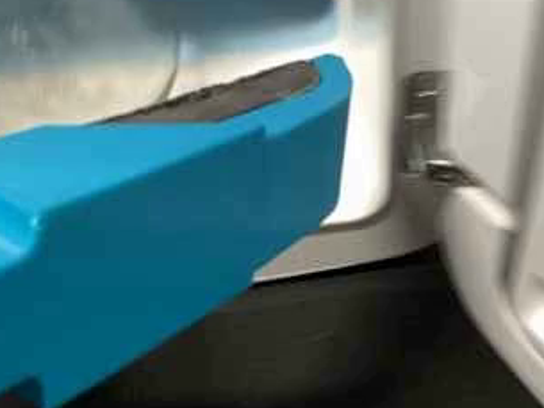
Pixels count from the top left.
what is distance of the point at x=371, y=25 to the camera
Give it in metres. 0.196 metres.
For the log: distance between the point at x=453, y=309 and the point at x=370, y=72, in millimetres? 76 millimetres.
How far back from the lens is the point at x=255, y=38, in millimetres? 283 millimetres.
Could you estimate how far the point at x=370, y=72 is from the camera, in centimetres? 20.8 centimetres.
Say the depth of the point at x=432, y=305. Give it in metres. 0.231 metres.
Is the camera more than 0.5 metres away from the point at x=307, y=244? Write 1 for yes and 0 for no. 0
